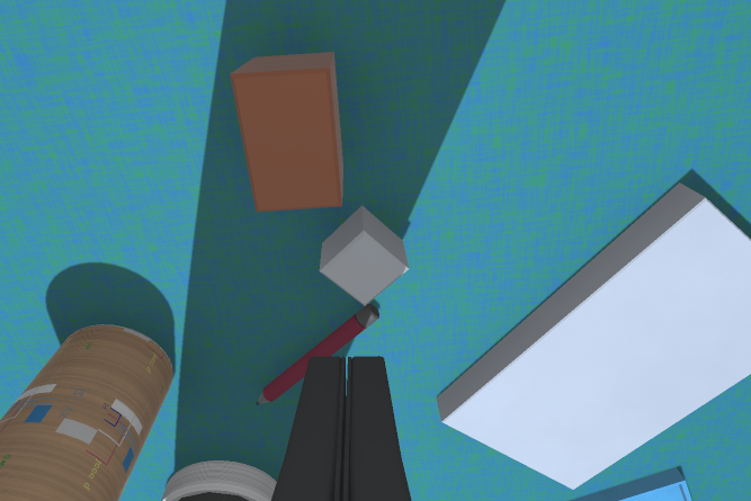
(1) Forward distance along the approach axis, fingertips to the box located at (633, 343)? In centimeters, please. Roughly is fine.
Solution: approx. 11 cm
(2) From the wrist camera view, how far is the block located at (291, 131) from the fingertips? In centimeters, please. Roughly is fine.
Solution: approx. 9 cm
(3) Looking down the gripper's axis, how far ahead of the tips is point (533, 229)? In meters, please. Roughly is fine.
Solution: approx. 0.13 m
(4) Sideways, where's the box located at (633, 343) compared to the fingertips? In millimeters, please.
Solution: right by 156 mm
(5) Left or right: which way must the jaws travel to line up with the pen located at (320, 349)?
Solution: left
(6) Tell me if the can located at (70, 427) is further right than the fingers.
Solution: no
